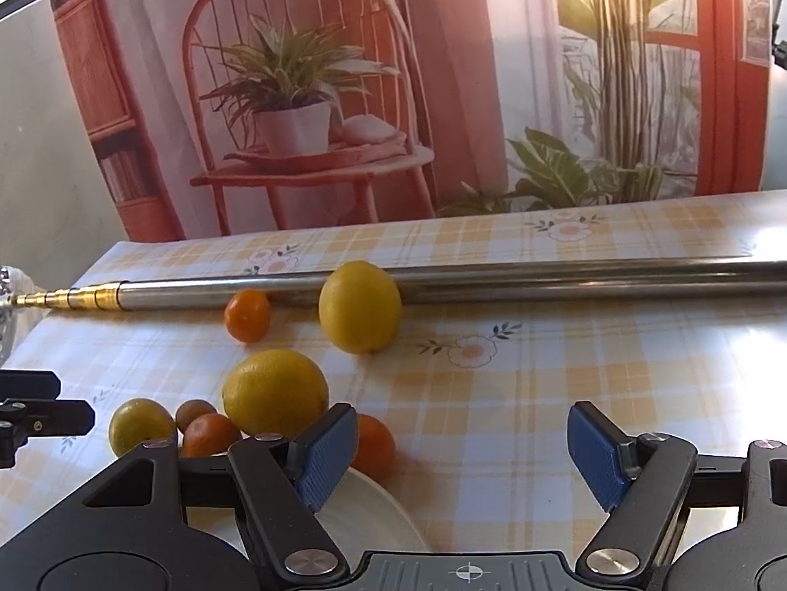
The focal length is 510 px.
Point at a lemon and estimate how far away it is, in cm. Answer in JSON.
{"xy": [358, 299], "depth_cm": 31.2}
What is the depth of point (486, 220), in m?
0.480
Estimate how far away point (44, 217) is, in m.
0.979
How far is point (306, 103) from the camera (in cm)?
73.0
